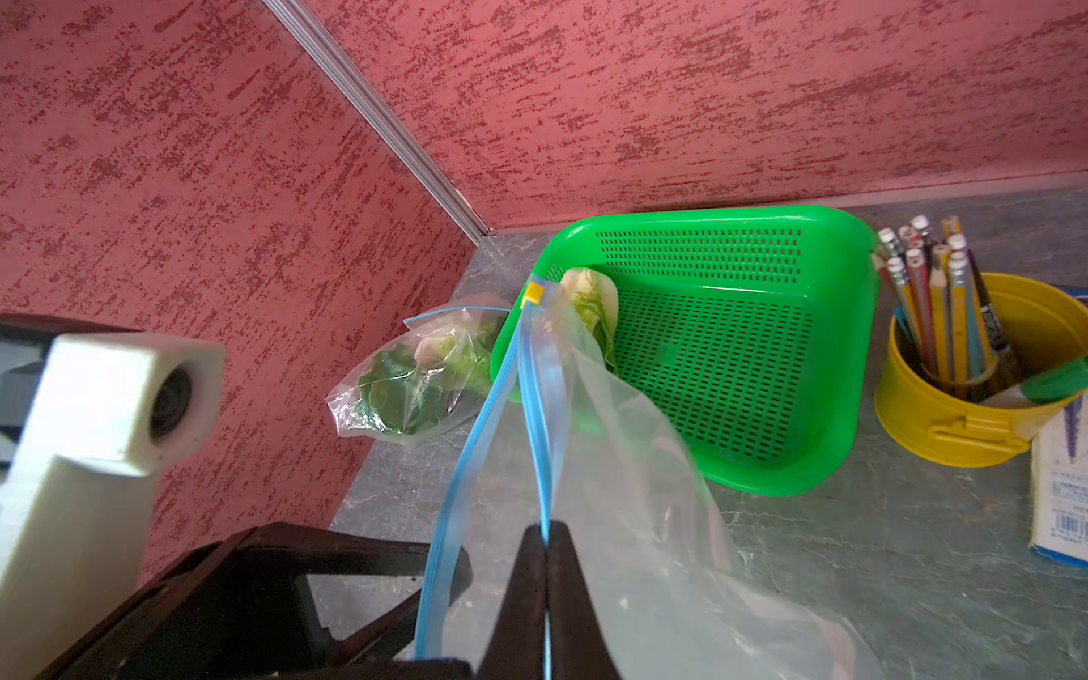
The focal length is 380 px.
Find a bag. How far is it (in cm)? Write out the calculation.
Location: (417, 388)
Opposite edges: (331, 412), (490, 350)
Size in the image = sqrt((490 - 331)^2 + (412 - 350)^2) = 171 px
Real size ≈ 21.8 cm
Depth = focal length * real size / size in the image = 380 * 21.8 / 171 = 48.4 cm
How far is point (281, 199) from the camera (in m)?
0.598
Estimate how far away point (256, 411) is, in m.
0.597
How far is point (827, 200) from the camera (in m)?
0.488
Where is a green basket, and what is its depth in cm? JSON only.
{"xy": [746, 287], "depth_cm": 46.2}
